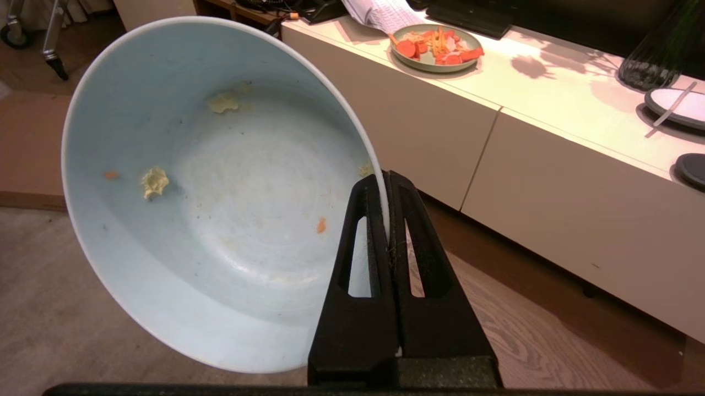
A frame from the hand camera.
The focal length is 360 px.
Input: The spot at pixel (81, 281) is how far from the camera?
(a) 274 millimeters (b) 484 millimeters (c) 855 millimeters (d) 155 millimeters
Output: (c)
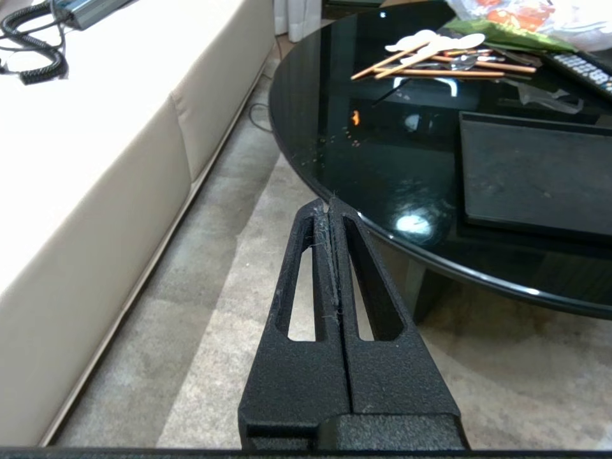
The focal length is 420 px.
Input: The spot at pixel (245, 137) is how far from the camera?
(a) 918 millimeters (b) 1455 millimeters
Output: (b)
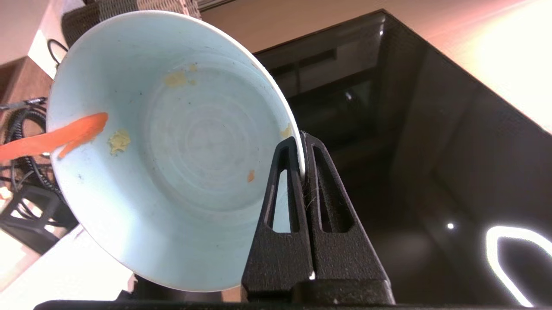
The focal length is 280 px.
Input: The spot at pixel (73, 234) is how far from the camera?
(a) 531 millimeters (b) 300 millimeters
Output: (a)
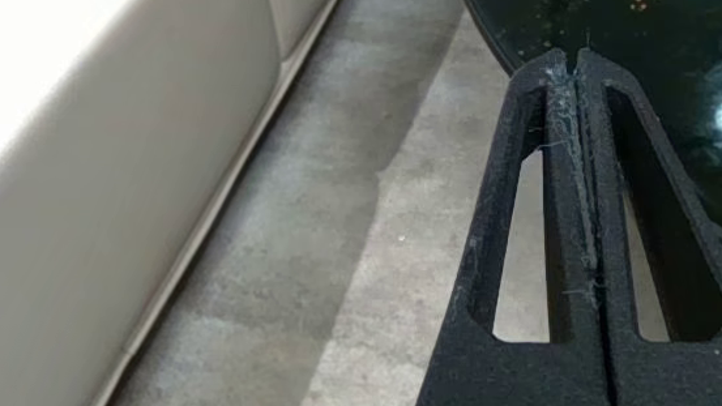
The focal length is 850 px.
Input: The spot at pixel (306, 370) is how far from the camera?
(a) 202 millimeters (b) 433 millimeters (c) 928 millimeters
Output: (c)
